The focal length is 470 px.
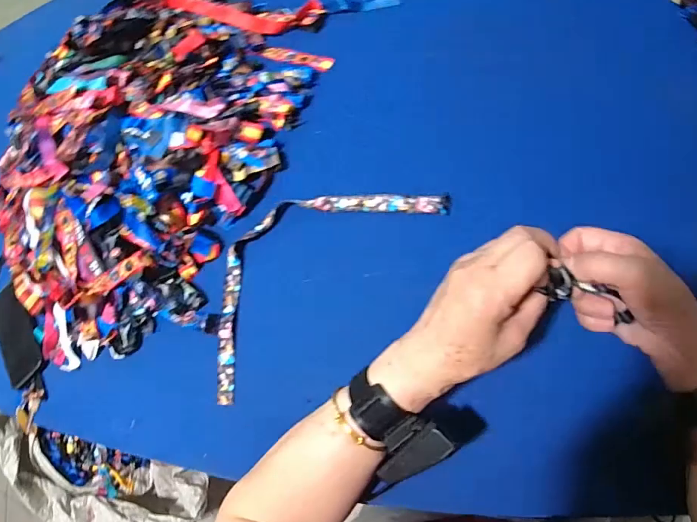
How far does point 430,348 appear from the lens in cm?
32.8

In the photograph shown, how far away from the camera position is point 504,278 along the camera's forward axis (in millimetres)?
298

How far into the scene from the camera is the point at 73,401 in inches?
19.85

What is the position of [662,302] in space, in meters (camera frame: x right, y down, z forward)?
(0.227, 0.024, 0.281)

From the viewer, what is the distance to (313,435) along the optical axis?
0.350 metres

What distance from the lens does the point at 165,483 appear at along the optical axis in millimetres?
990

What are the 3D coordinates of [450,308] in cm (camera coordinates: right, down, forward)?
(7.1, 3.2, 31.8)

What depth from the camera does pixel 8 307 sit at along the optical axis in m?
0.560

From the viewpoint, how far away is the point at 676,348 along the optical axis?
11.24 inches

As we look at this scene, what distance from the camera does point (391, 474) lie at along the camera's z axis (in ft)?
1.141

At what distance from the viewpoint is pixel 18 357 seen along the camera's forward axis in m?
0.530

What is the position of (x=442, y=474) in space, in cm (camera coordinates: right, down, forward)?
(9.1, 19.8, 40.0)
